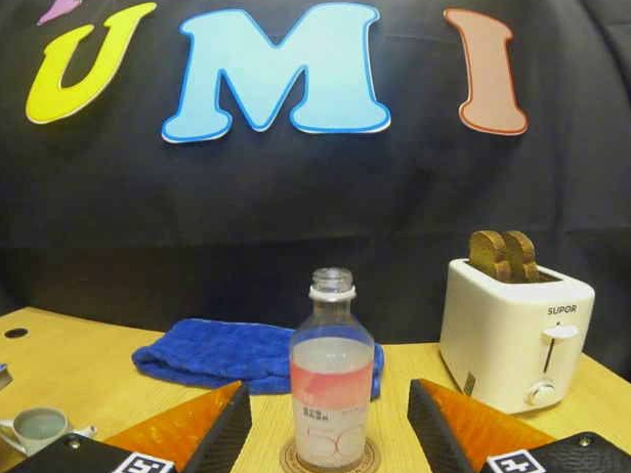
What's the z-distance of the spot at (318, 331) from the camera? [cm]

20.0 centimetres

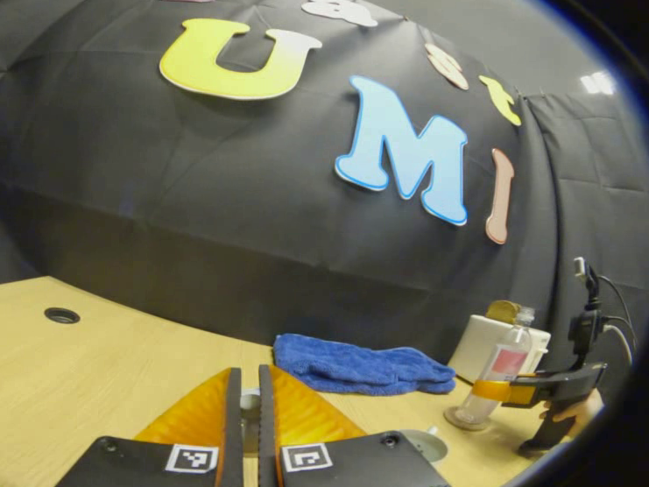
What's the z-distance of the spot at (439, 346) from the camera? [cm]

65.5 centimetres

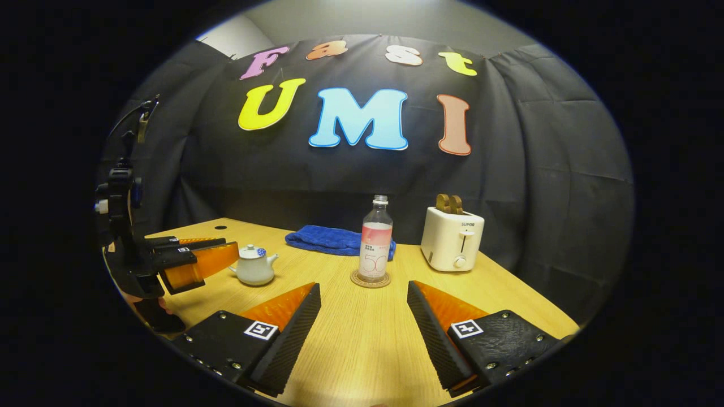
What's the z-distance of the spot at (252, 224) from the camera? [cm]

68.2 centimetres

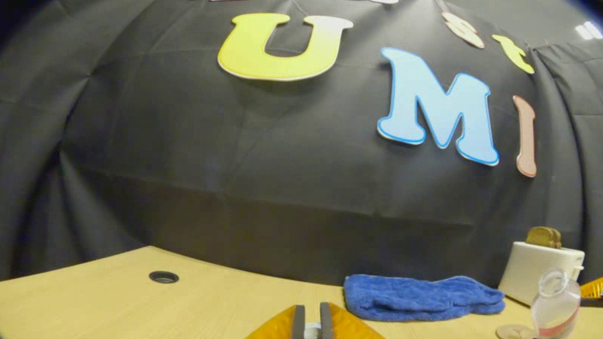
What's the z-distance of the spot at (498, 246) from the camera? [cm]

48.2 centimetres

